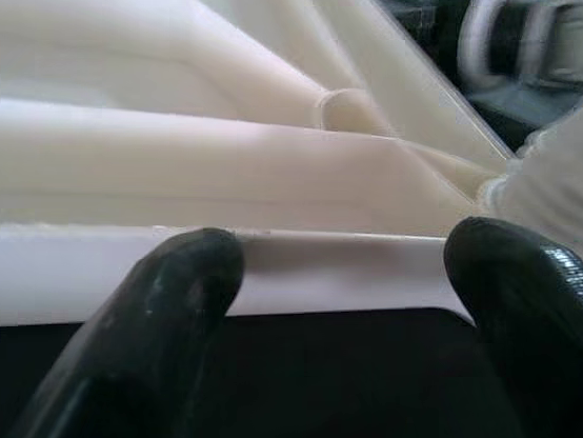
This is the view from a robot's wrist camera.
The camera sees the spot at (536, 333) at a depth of 2.5 inches.
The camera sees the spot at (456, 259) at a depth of 3.5 inches.
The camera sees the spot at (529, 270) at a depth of 2.8 inches.
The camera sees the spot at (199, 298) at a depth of 2.9 inches.
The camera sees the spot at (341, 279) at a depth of 4.5 inches.
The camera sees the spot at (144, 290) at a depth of 2.5 inches.
